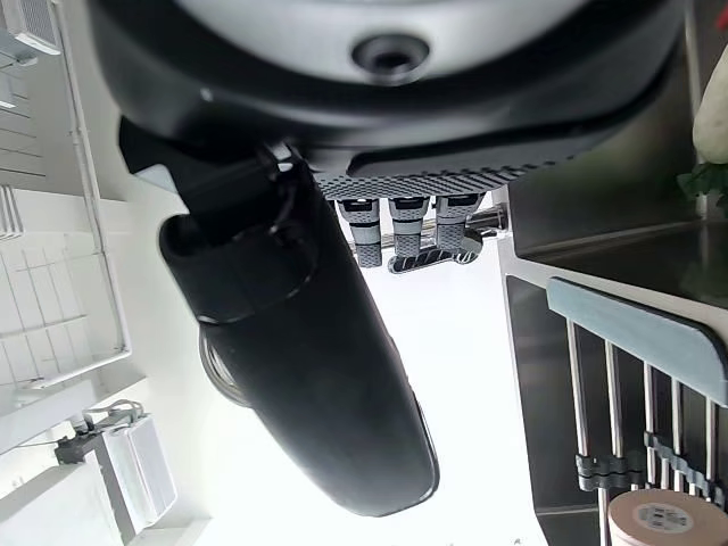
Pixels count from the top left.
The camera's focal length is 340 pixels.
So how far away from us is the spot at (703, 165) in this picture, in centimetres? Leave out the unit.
30.7
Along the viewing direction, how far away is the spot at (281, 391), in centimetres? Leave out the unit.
7.2
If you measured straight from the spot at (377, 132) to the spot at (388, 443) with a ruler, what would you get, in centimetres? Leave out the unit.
6.8
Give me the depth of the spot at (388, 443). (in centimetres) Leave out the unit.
8.2
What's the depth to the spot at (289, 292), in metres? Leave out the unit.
0.063
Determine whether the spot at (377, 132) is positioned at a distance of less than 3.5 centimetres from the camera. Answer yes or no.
No.
